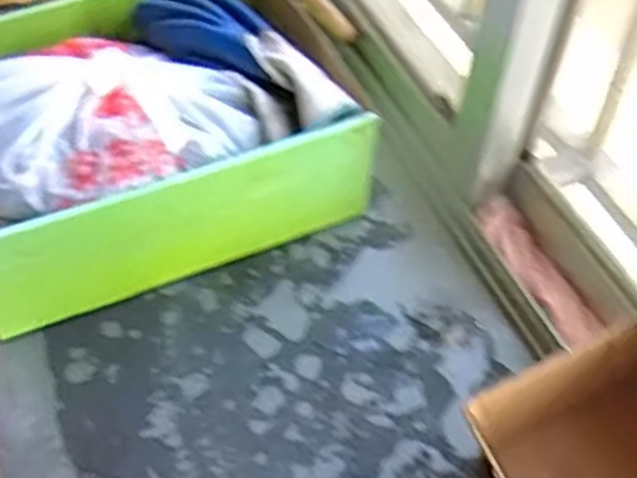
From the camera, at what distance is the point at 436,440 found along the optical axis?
658 mm

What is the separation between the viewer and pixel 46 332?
70.1 centimetres

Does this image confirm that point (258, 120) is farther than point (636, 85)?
No

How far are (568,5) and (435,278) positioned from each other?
0.810 feet

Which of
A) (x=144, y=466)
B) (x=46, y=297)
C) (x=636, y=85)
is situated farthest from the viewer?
(x=636, y=85)

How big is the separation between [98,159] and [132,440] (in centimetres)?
21.0

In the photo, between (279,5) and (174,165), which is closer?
(174,165)

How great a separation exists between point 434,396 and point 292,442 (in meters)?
0.118

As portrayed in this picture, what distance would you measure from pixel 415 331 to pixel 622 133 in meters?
0.321

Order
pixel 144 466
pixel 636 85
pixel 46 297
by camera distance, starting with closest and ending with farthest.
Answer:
pixel 144 466 → pixel 46 297 → pixel 636 85

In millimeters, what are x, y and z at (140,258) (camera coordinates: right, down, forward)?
(-147, 16, 714)

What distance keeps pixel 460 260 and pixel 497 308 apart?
0.173 ft

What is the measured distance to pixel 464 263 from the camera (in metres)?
0.747

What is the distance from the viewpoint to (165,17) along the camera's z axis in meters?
0.742

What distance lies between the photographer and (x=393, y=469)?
0.637m

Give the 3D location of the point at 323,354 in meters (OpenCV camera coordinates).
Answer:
(0.004, 0.093, 0.696)

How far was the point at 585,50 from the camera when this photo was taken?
2.750 feet

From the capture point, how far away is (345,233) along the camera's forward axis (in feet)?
2.559

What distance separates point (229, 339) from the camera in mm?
704

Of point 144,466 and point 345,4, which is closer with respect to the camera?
point 144,466

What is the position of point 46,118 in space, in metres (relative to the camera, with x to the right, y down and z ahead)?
(-0.203, -0.090, 0.639)

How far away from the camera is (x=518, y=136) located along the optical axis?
70.3 centimetres

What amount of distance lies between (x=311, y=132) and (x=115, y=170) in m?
0.158
